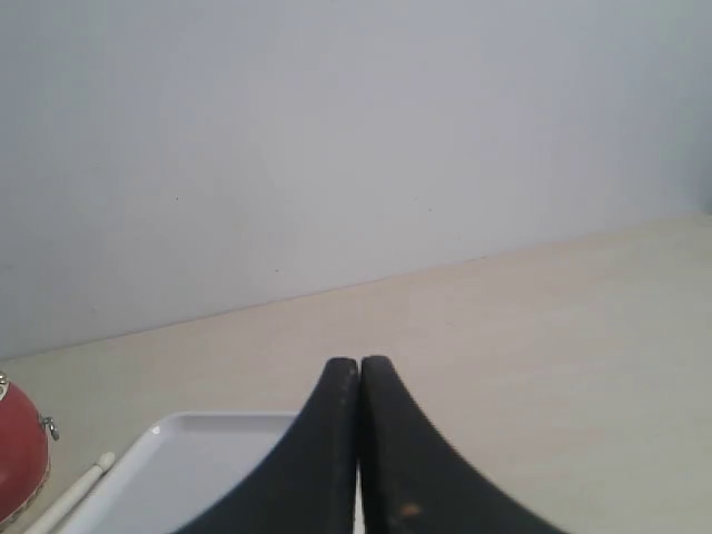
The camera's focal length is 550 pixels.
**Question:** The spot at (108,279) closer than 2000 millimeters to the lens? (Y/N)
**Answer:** Y

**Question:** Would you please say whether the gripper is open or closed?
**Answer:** It looks closed.

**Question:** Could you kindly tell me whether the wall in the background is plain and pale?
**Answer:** Yes, it is.

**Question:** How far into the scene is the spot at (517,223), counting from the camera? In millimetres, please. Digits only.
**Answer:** 678

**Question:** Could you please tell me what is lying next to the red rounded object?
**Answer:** A pale wooden stick is lying next to the red rounded object.

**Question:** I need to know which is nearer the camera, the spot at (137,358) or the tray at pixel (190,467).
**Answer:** tray at pixel (190,467)

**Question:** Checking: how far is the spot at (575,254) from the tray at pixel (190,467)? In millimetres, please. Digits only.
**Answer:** 480

